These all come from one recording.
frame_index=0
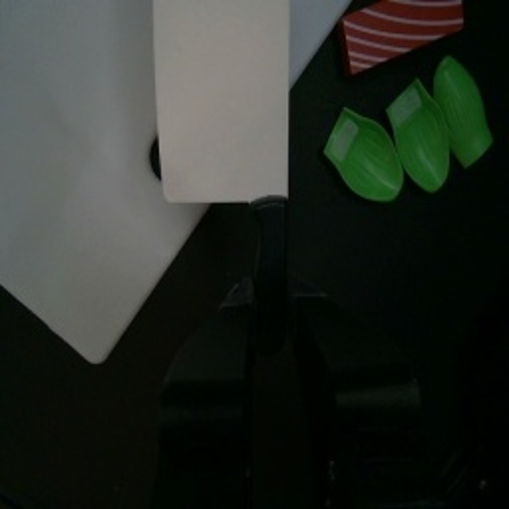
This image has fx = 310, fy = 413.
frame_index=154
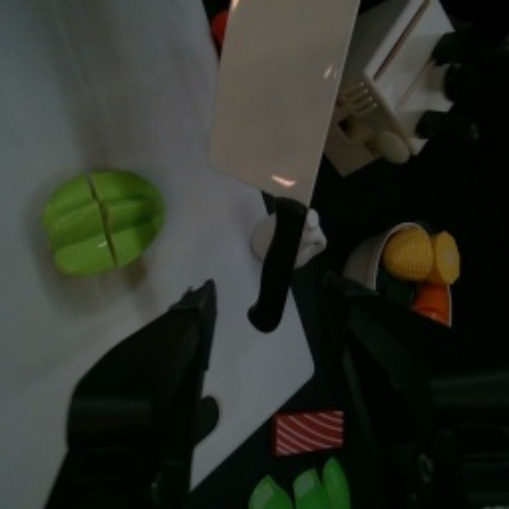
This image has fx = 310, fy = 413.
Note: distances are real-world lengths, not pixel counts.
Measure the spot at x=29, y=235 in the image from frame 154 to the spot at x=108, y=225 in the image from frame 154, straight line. 6.6 cm
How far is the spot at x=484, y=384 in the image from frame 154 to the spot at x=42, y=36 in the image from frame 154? 30.9 cm
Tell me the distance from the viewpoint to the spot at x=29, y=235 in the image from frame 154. 21.6 cm
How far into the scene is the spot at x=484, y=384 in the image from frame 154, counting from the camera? 7.2 cm
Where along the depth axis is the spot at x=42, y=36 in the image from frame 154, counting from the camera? 23.6 cm
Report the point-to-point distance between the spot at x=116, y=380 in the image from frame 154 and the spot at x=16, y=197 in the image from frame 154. 19.9 cm
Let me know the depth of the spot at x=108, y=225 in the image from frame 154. 19.9 cm
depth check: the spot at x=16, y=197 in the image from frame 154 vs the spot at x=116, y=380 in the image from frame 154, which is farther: The spot at x=16, y=197 in the image from frame 154
